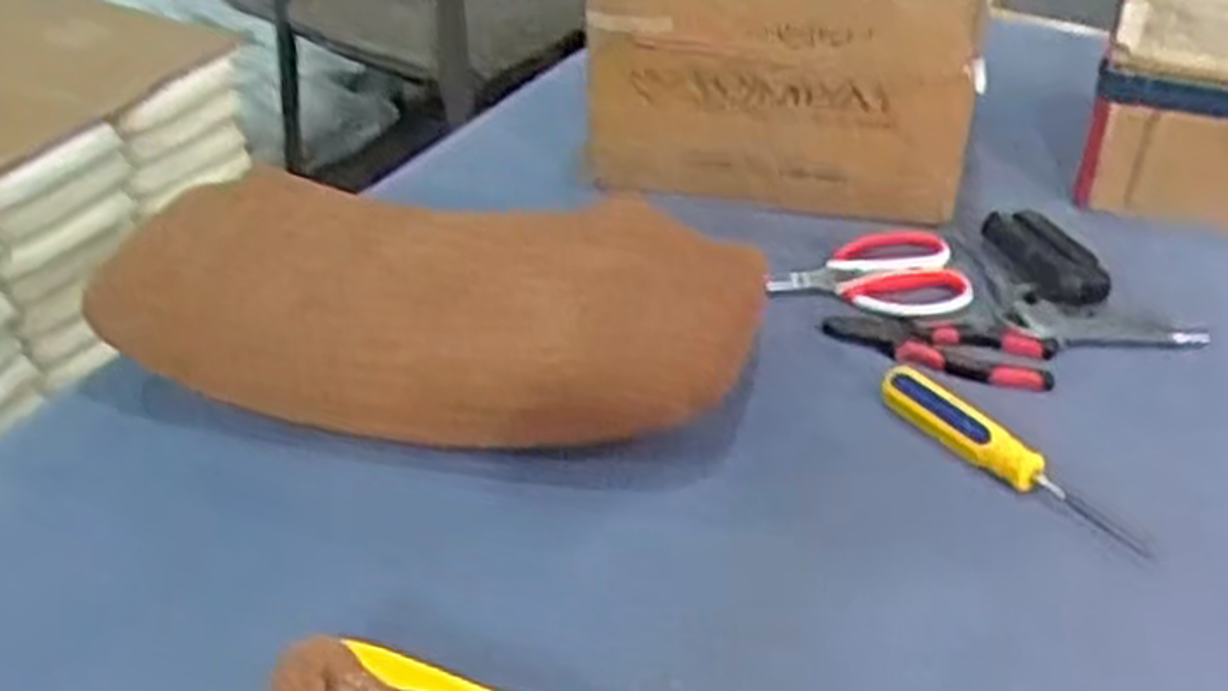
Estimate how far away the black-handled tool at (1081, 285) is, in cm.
93.2
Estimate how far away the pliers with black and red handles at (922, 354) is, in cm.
88.2
